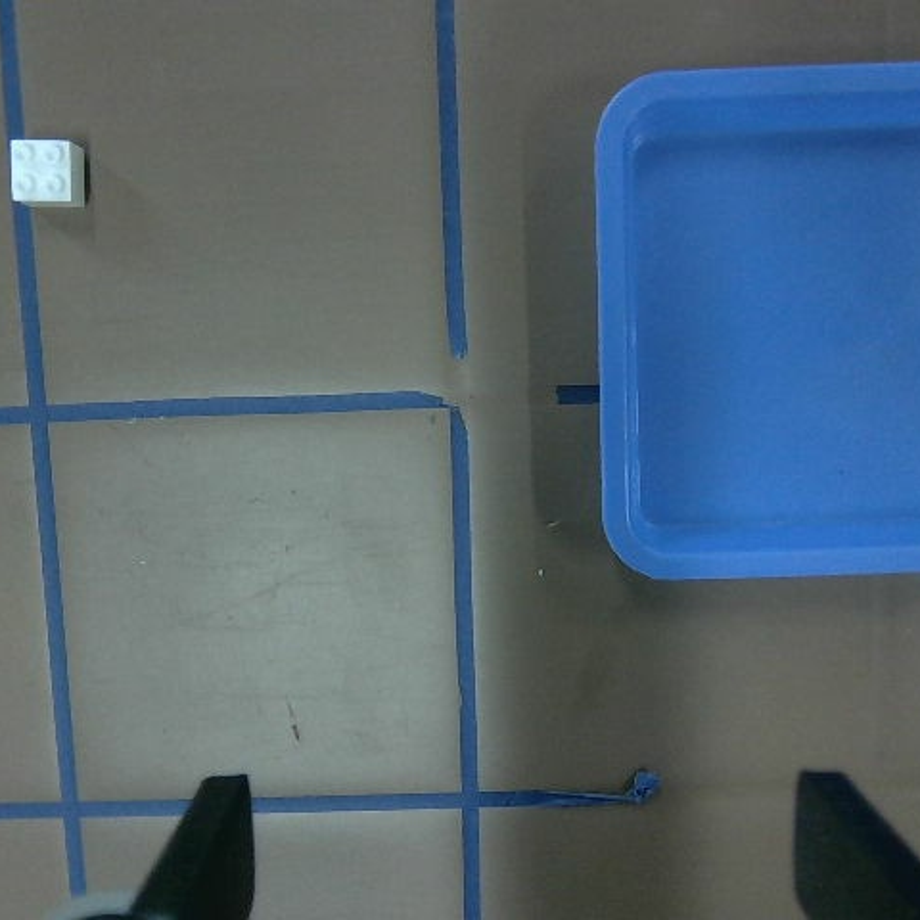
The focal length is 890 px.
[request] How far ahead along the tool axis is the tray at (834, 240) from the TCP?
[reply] 34.8 centimetres from the fingertips.
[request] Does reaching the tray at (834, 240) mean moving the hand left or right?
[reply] Hmm, right.
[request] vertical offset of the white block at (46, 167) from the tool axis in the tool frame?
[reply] Move 17.9 centimetres up.
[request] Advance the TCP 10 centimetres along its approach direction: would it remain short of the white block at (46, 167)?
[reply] Yes.
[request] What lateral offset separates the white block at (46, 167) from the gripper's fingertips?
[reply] About 23.5 centimetres to the left.
